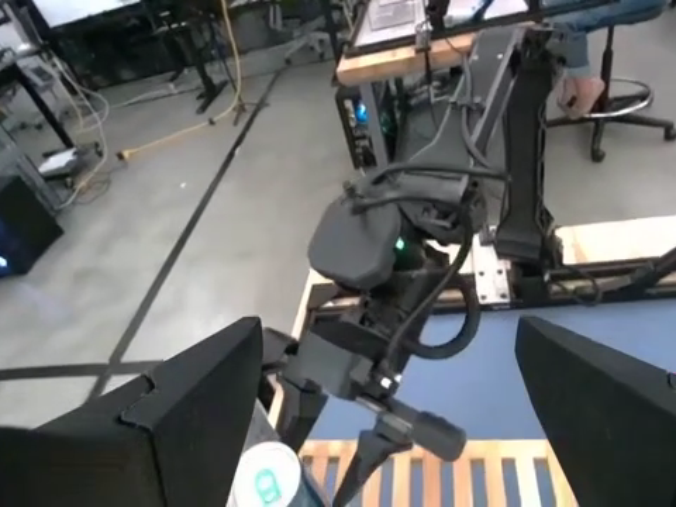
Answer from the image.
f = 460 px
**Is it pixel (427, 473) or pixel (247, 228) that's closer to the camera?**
pixel (427, 473)

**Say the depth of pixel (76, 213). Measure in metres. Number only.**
3.34

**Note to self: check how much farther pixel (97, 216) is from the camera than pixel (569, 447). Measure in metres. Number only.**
3.12

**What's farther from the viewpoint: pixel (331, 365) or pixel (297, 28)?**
pixel (297, 28)

